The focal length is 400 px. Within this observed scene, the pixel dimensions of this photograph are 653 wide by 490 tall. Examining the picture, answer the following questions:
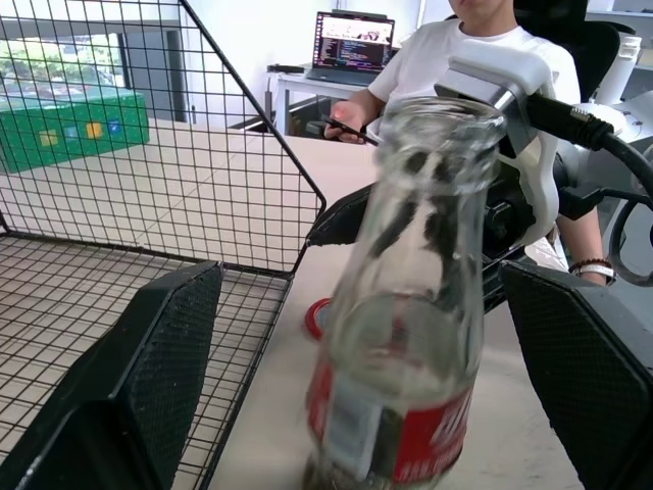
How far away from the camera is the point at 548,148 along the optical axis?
176 millimetres

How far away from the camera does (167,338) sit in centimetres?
6.8

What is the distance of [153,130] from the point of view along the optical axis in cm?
63.7

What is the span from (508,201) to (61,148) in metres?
0.491

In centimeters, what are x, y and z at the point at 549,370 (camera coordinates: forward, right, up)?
(7.8, 4.4, -2.4)

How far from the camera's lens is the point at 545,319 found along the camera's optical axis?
81 millimetres

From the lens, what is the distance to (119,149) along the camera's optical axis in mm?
535

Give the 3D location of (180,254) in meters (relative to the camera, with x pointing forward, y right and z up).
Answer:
(0.349, -0.127, -0.007)

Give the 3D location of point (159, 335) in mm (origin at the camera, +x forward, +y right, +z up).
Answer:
(65, -27, -14)

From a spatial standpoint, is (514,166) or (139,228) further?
(139,228)

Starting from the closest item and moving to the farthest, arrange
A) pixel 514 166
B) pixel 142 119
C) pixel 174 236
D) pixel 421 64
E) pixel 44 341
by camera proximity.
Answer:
pixel 514 166, pixel 44 341, pixel 174 236, pixel 142 119, pixel 421 64

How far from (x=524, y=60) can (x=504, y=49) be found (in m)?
0.010

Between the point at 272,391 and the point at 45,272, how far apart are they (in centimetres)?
21.8

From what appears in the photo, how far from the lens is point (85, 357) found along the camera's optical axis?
6.2cm

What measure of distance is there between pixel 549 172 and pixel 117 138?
0.516m

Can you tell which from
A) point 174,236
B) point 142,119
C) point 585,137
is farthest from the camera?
point 142,119

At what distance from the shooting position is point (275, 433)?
0.210 meters

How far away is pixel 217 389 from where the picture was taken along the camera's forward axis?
0.755ft

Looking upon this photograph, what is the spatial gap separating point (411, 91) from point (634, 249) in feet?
2.956

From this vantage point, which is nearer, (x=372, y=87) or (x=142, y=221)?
(x=142, y=221)

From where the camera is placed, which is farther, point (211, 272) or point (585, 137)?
point (585, 137)

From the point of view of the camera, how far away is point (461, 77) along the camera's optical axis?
167mm

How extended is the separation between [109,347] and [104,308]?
253 millimetres
